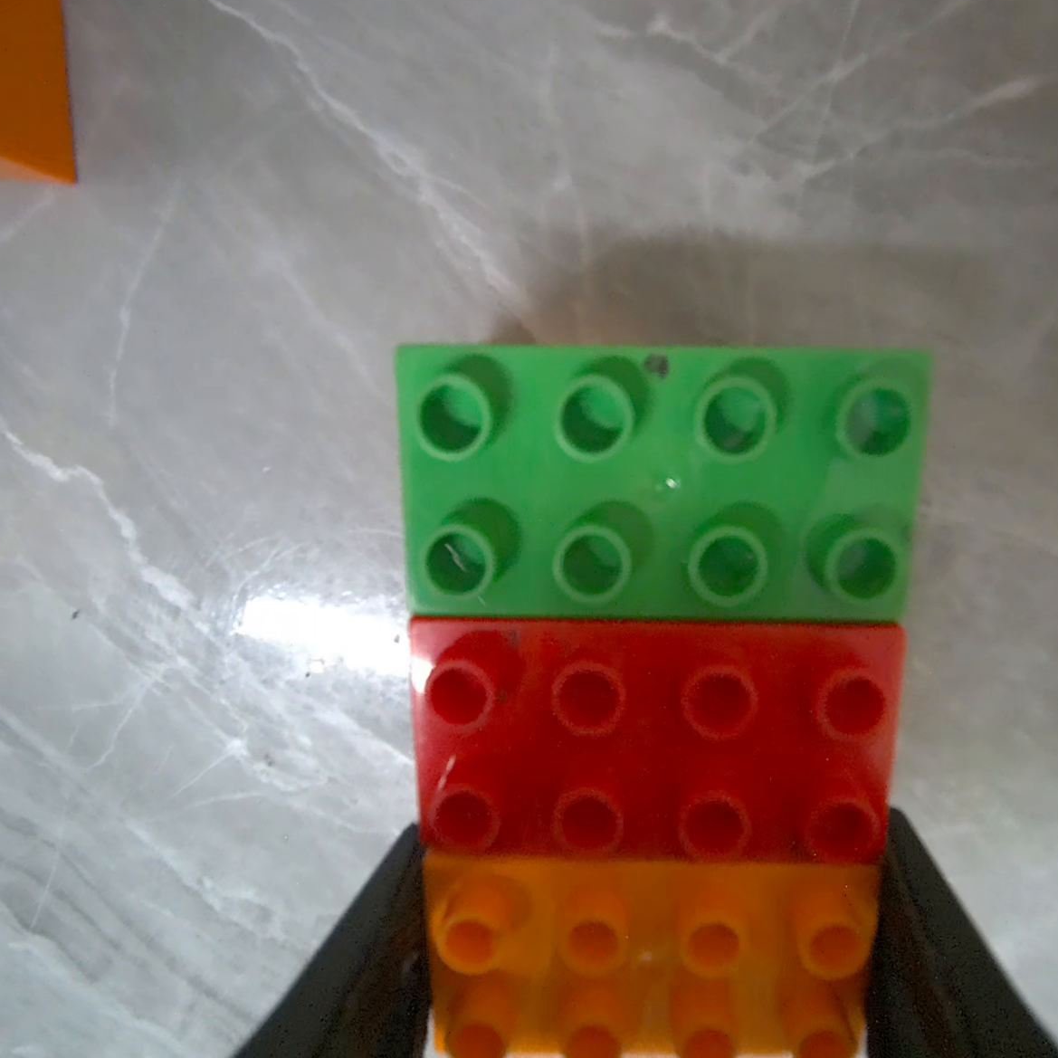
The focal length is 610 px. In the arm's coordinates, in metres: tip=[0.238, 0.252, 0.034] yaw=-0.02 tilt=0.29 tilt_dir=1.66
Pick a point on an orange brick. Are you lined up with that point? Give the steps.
Orange brick: pixel (651, 948)
Spot straight below the gripper: (608, 860)
Gap right in the picture ≈ 0.006 m
Gap up in the picture ≈ -0.001 m
Picture right, in the arm's axes = (cos(yaw), sin(yaw)) = (cos(-0.02), sin(-0.02)) = (1.000, -0.020)
Picture up, in the arm's axes = (-sin(yaw), cos(yaw)) = (0.020, 1.000)
Move = gap right · picture right + gap up · picture up = 0.006 · (1.000, -0.020) + (-0.001) · (0.020, 1.000) = (0.006, -0.001) m
Target = tip + move = (0.238, 0.252) + (0.006, -0.001) = (0.244, 0.251) m
Distance to move = √(0.006² + (-0.001)²) = 0.006 m
Lined up (within 0.02 m)? 0.006 < 0.02, so yes
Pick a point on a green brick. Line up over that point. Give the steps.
Green brick: pixel (667, 486)
Spot straight below the gripper: (608, 860)
Gap right in the picture ≈ 0.007 m
Gap up in the picture ≈ 0.057 m
Picture right, in the arm's axes = (cos(yaw), sin(yaw)) = (cos(-0.02), sin(-0.02)) = (1.000, -0.020)
Picture up, in the arm's axes = (-sin(yaw), cos(yaw)) = (0.020, 1.000)
Move = gap right · picture right + gap up · picture up = 0.007 · (1.000, -0.020) + 0.057 · (0.020, 1.000) = (0.008, 0.057) m
Target = tip + move = (0.238, 0.252) + (0.008, 0.057) = (0.246, 0.309) m
Distance to move = √(0.008² + 0.057²) = 0.058 m
Lined up before moving (within 0.02 m)? 0.058 ≥ 0.02, so no
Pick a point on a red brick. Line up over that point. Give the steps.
Red brick: pixel (656, 742)
Spot straight below the gripper: (608, 860)
Gap right in the picture ≈ 0.006 m
Gap up in the picture ≈ 0.027 m
Picture right, in the arm's axes = (cos(yaw), sin(yaw)) = (cos(-0.02), sin(-0.02)) = (1.000, -0.020)
Picture up, in the arm's axes = (-sin(yaw), cos(yaw)) = (0.020, 1.000)
Move = gap right · picture right + gap up · picture up = 0.006 · (1.000, -0.020) + 0.027 · (0.020, 1.000) = (0.007, 0.027) m
Target = tip + move = (0.238, 0.252) + (0.007, 0.027) = (0.245, 0.279) m
Distance to move = √(0.007² + 0.027²) = 0.028 m
Lined up before moving (within 0.02 m)? 0.028 ≥ 0.02, so no
